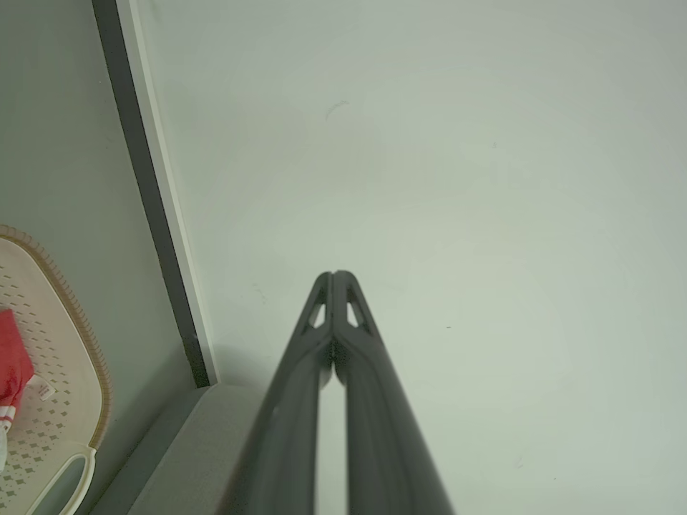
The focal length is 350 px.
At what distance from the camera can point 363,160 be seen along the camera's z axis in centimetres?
45.6

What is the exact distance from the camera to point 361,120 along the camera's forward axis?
438 millimetres

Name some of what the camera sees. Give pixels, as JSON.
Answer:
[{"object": "basket", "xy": [77, 344]}]

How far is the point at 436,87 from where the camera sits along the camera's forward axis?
0.41 meters

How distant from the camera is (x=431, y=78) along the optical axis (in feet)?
1.32

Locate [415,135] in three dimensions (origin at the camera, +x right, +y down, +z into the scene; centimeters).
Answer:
(8.7, -15.0, 43.1)

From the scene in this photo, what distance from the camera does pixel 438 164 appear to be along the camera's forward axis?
17.26 inches

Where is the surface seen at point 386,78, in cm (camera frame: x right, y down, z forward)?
(5.1, -21.4, 41.4)

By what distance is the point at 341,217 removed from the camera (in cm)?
49.3

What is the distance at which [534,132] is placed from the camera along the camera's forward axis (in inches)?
15.87

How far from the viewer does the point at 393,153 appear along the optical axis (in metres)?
0.45
